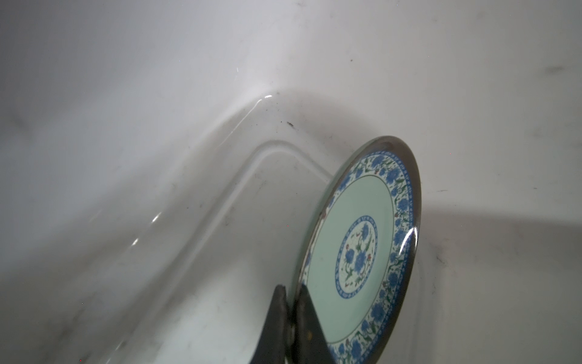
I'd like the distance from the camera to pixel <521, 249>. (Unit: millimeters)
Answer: Roughly 172 millimeters.
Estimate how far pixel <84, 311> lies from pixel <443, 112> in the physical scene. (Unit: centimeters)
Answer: Approximately 22.2 centimeters.
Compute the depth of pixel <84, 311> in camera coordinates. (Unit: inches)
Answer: Depth: 3.7 inches.
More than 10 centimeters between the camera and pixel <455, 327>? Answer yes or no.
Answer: Yes.
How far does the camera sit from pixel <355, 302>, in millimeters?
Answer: Estimated at 140 millimeters.
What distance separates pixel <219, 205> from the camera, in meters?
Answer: Roughly 0.136 meters from the viewpoint.
